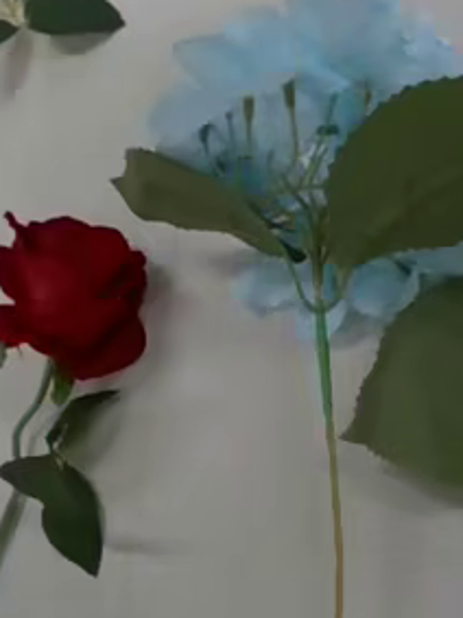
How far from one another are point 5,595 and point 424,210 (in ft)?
0.96

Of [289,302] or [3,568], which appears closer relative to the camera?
[289,302]

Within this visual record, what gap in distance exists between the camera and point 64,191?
51.6 cm

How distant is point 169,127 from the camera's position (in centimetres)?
32.0

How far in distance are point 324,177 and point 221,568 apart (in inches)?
7.12

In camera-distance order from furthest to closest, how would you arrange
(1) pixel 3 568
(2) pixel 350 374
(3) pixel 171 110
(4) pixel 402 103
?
(1) pixel 3 568
(2) pixel 350 374
(3) pixel 171 110
(4) pixel 402 103

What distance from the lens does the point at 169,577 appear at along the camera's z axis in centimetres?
39.6

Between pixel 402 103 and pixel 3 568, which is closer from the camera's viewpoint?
pixel 402 103

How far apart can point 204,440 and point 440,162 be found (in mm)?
180

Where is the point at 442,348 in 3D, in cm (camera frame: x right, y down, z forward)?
(8.2, 1.5, 34.2)

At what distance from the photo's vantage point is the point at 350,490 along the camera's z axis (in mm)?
364

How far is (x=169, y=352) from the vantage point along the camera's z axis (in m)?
0.44

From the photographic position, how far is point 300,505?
0.37 m

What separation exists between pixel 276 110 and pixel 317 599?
199 mm

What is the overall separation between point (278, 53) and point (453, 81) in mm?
58

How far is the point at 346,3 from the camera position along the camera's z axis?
277mm

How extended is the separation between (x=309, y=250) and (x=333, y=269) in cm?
2.4

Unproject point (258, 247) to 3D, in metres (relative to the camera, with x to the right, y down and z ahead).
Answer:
(0.012, -0.029, 0.402)

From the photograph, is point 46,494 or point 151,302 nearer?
point 46,494

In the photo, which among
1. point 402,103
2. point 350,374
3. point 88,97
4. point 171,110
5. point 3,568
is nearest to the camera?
point 402,103

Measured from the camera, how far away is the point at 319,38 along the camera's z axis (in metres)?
0.28

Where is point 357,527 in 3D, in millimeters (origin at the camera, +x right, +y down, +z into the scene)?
(51, 90, 358)

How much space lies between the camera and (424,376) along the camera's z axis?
33.9cm
